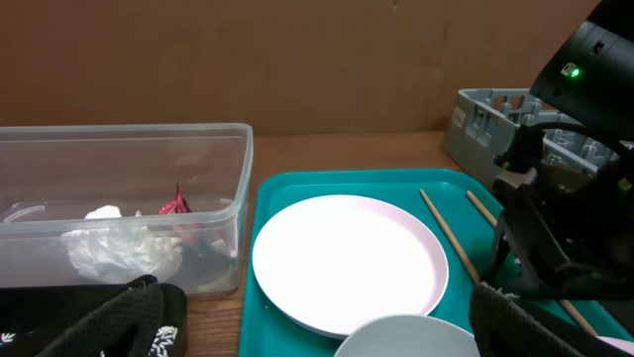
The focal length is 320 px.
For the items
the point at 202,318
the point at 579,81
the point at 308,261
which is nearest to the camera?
the point at 579,81

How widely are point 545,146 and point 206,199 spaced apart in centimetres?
40.8

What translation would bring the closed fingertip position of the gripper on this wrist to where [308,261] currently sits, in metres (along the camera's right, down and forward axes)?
(-0.008, 0.047, 0.225)

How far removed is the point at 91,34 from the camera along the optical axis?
48.9 cm

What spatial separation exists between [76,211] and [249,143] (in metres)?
0.237

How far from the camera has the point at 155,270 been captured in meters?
0.258

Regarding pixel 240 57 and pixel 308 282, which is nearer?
pixel 308 282

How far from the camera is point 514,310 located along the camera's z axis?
7.5 centimetres

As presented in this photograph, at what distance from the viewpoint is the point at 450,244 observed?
0.353 meters

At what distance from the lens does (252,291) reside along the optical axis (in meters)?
0.278

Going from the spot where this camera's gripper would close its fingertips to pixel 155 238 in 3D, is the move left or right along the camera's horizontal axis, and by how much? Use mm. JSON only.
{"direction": "left", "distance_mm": 120}

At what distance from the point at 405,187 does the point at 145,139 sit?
33.7 centimetres

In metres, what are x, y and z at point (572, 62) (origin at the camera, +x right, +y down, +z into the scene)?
(0.147, -0.067, 0.184)

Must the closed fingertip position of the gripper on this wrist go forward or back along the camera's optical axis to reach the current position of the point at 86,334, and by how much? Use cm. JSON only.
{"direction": "back", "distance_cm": 3.0}

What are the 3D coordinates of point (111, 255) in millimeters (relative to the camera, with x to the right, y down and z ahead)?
(-158, 58, 244)

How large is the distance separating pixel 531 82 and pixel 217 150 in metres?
0.602

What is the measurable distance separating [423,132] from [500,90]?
14.9 centimetres

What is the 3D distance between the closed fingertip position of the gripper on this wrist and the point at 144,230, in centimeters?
18.6

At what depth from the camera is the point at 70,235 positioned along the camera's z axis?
22.5cm

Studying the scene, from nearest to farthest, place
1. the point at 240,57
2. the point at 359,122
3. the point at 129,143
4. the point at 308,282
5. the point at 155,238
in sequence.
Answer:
the point at 155,238 < the point at 308,282 < the point at 129,143 < the point at 240,57 < the point at 359,122

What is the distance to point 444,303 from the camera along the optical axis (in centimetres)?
28.7

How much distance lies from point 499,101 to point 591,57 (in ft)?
1.381

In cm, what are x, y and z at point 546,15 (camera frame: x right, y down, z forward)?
(40.0, -28.8, 55.7)

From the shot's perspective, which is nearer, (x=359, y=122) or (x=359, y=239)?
(x=359, y=239)

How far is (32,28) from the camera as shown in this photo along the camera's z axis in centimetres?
47.9

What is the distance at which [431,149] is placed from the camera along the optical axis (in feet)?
1.872
